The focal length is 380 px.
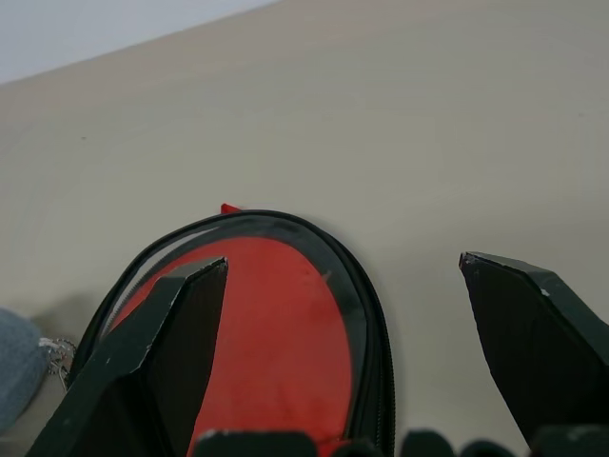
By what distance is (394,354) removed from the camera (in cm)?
18.0

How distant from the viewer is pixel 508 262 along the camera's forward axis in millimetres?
86

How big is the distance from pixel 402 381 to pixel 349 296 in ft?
0.15

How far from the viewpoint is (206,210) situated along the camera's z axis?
0.937ft

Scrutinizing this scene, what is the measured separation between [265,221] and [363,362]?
11.0 cm

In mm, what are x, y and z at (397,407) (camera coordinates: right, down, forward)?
(43, 79, 165)

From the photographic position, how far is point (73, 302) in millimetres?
266

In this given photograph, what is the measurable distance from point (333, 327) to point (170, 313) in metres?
0.13

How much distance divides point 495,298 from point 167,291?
0.07 meters

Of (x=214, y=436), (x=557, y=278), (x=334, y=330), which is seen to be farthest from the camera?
(x=334, y=330)

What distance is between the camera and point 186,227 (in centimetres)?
26.3

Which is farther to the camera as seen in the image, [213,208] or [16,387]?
[213,208]

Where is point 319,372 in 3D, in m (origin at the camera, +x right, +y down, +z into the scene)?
(0.009, 0.067, 0.173)

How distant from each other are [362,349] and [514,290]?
0.348 feet

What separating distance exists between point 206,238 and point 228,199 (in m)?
0.05

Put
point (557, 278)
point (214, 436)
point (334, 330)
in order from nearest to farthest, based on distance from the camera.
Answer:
point (214, 436)
point (557, 278)
point (334, 330)

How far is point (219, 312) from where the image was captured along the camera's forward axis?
3.83 inches

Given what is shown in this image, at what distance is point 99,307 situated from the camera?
0.23 m

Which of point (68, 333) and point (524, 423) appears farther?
point (68, 333)

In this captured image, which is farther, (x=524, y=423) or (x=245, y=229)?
(x=245, y=229)

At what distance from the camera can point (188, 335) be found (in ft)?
0.24

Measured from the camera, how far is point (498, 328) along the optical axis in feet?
0.27

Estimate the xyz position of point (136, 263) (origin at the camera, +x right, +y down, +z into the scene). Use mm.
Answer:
(-110, 24, 252)
